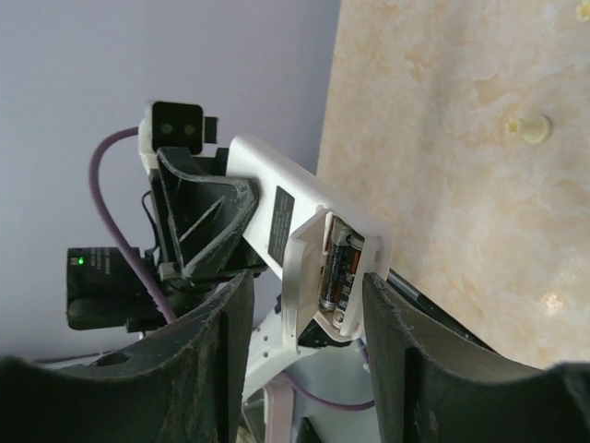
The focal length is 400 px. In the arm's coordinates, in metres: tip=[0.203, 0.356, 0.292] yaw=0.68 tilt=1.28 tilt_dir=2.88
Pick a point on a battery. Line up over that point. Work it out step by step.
Battery: pixel (357, 242)
Going straight down, the gripper lands at: (307, 279)
Offset right in the picture: about 0.009 m
Offset up in the picture: about 0.014 m
Picture right, in the arm's axes = (cos(yaw), sin(yaw)) = (cos(0.68), sin(0.68)) = (0.778, 0.629)
Picture up, in the arm's axes = (-sin(yaw), cos(yaw)) = (-0.629, 0.778)
Move = offset right * picture right + offset up * picture up = 0.009 * (0.778, 0.629) + 0.014 * (-0.629, 0.778) = (-0.002, 0.017) m
Goal = tip + move = (0.203, 0.356) + (-0.002, 0.017) = (0.201, 0.373) m
Distance to move = sqrt((-0.002)^2 + 0.017^2) = 0.017 m
Lined up to begin with (within 0.02 m)? 0.017 < 0.02, so yes
